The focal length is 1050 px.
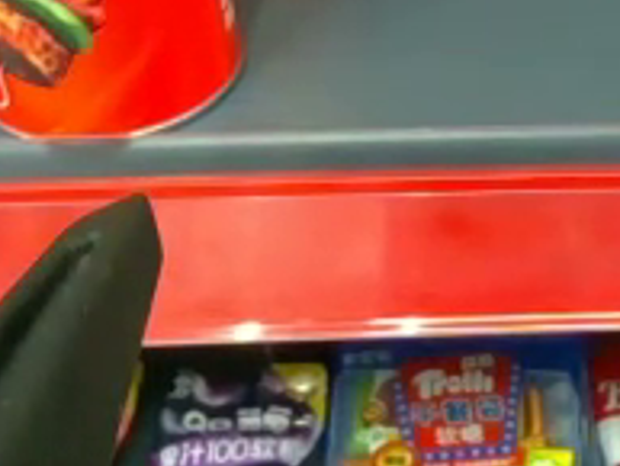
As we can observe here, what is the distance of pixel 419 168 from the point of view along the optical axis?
25.3cm

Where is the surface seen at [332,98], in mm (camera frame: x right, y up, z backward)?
(7, 34, -268)

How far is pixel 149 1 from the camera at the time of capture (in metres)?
0.25

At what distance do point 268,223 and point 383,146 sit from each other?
0.03 m

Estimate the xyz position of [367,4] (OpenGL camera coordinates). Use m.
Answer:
(0.017, 0.064, -0.301)

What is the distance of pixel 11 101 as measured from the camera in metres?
0.27

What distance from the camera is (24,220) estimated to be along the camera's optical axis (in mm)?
271

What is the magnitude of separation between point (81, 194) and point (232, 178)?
3.8 centimetres

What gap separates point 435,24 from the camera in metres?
0.29

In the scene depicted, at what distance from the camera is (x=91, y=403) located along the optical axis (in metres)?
0.11

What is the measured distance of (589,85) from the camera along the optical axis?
259mm

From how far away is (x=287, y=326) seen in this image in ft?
0.86

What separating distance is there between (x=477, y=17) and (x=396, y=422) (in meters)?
0.42

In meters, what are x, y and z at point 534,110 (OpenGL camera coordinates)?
(0.056, 0.030, -0.254)

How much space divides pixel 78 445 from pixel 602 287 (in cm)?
17.0

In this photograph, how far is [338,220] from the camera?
252mm
